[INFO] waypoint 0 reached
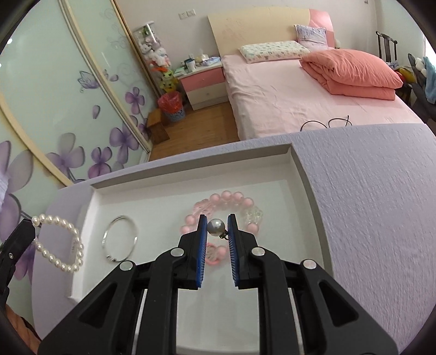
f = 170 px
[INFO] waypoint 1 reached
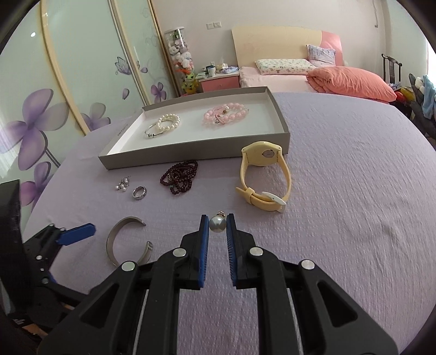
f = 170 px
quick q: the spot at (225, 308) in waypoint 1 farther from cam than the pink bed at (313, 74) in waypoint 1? No.
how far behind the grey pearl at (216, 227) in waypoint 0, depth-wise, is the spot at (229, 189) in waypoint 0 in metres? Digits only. 0.082
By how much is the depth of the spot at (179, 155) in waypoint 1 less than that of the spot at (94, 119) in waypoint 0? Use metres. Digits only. 0.651
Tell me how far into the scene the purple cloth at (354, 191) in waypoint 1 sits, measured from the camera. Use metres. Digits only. 0.152
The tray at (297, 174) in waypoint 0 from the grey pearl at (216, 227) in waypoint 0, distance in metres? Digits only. 0.109
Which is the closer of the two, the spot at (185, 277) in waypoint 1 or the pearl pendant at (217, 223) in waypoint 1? spot at (185, 277) in waypoint 1
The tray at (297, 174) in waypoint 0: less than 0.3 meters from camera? Yes.
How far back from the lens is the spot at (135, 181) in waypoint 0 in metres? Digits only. 0.229
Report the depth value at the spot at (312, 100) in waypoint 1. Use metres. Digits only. 0.322
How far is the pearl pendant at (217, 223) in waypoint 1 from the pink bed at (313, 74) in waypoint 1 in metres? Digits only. 1.524
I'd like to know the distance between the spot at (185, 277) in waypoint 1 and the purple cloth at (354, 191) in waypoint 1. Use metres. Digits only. 0.201
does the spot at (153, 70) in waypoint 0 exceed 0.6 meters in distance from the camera Yes.
